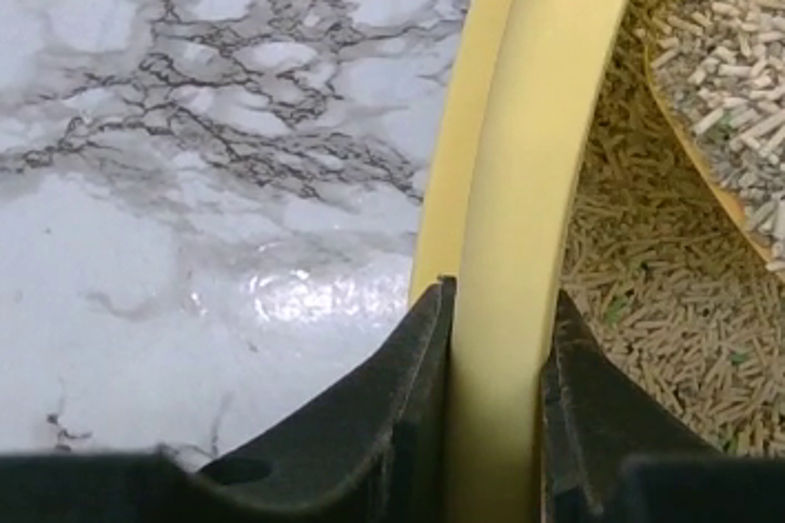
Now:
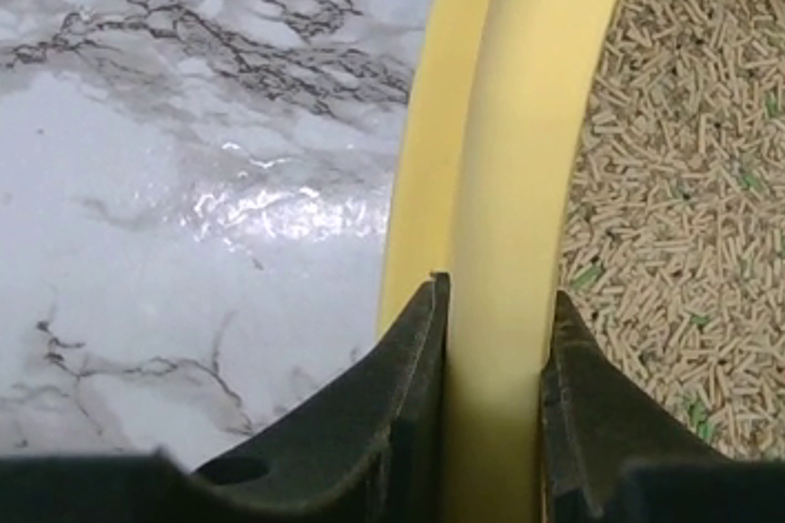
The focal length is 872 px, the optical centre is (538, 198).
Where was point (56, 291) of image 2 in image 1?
[64, 384]
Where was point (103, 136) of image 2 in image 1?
[105, 231]
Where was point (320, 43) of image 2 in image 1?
[305, 129]
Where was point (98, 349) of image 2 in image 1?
[104, 438]
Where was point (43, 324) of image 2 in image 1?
[52, 417]
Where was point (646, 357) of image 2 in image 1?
hidden
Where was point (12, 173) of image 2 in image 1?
[22, 273]
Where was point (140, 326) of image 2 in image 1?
[143, 414]
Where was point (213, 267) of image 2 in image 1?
[211, 352]
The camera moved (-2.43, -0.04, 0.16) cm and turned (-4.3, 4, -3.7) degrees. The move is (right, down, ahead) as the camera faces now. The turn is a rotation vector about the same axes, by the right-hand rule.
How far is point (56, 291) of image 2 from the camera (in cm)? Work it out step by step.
In image 1: (64, 384)
Lens distortion: small
Corrected for the turn = (64, 384) rotated by (4.3, -4, 3.7) degrees = (-21, 289)
Parallax in x = -21 - 56 = -77 px
Pixels from centre = -21 - 538 = -559 px
Depth = (focal length * move right - pixels from centre * move ahead) / parallax = (872 * (-2.43) - (-559) * 0.16) / (-77) = (-2118.96 - (-89.44)) / (-77) = -2029.52 / (-77) = 26.4 cm
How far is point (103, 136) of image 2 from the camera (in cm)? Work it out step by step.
In image 1: (105, 231)
Lens distortion: small
Corrected for the turn = (105, 231) rotated by (4.3, -4, 3.7) degrees = (27, 134)
Parallax in x = 27 - 103 = -76 px
Pixels from centre = 27 - 538 = -511 px
Depth = (focal length * move right - pixels from centre * move ahead) / parallax = (872 * (-2.43) - (-511) * 0.16) / (-76) = (-2118.96 - (-81.76)) / (-76) = -2037.2 / (-76) = 26.8 cm
